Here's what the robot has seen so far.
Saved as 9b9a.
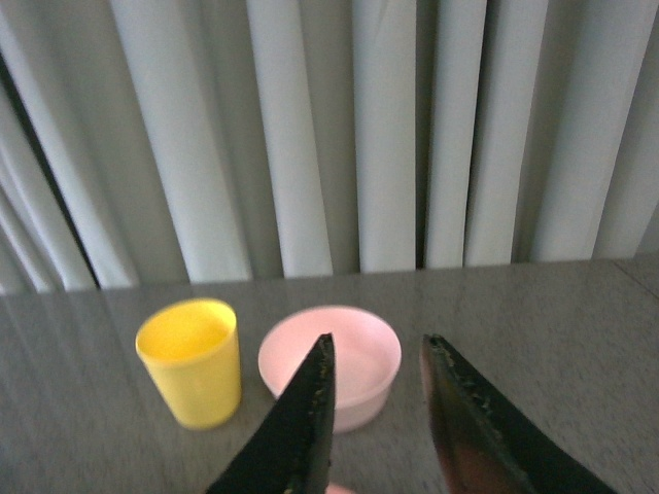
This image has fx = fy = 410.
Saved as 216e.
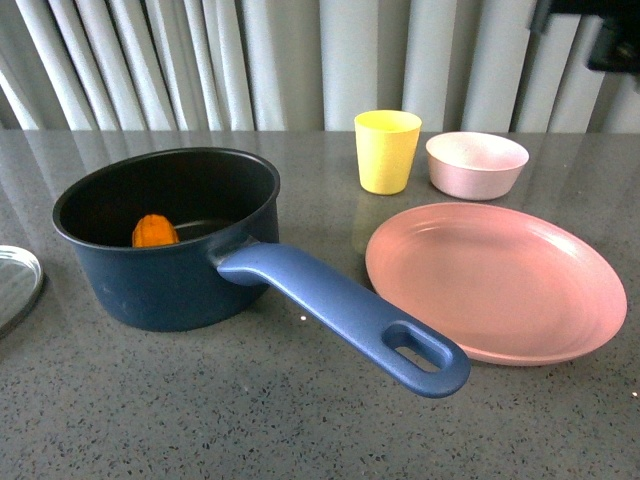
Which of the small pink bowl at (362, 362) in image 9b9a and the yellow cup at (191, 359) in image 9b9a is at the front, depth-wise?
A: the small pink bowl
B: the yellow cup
B: the yellow cup
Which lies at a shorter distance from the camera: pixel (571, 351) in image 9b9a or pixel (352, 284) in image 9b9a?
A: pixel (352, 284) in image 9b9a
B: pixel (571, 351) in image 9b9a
B: pixel (571, 351) in image 9b9a
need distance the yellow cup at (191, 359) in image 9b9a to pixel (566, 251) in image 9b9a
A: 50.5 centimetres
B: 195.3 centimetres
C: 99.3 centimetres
A: 50.5 centimetres
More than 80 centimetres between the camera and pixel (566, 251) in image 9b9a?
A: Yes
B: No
B: No
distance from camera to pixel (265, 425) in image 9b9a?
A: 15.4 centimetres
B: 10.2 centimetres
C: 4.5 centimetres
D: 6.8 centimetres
D: 6.8 centimetres
